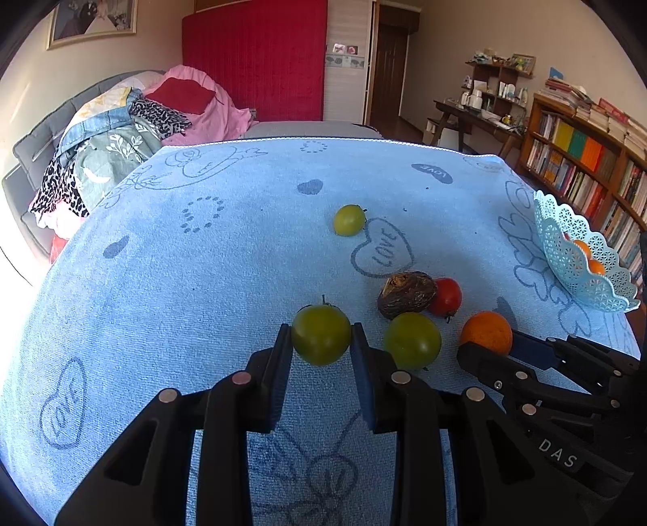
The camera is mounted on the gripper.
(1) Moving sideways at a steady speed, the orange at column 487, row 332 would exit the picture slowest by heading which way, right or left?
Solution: left
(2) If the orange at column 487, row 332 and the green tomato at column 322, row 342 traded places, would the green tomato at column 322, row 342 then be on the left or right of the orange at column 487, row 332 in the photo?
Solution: right
